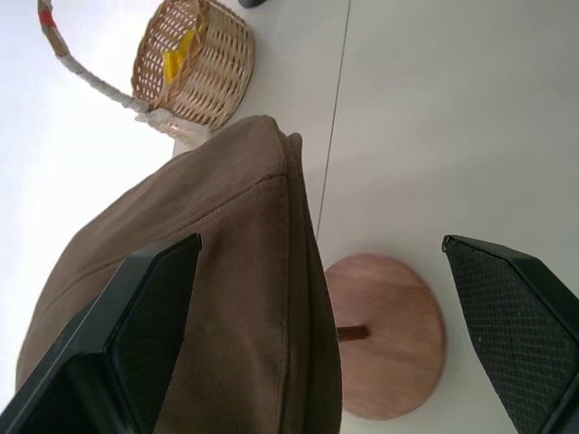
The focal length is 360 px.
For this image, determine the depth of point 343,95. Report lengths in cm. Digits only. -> 39.5
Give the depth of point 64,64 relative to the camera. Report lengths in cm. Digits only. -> 42.4
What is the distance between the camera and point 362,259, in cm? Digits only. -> 32.4
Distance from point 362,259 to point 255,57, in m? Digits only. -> 0.361
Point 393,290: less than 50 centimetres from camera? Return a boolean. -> True
